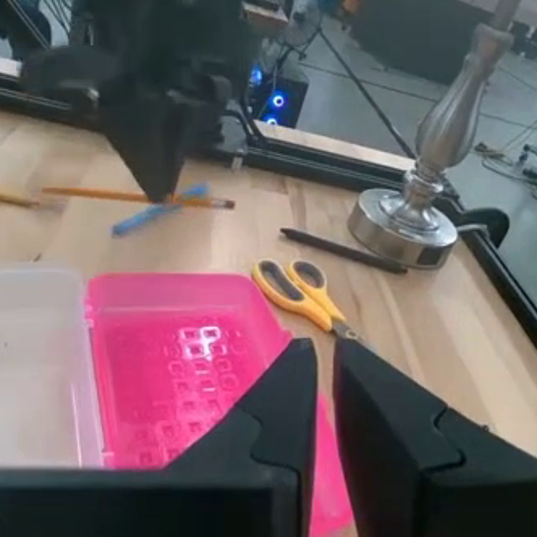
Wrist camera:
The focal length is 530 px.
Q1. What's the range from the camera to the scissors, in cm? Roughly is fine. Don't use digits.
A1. Forty-nine centimetres.

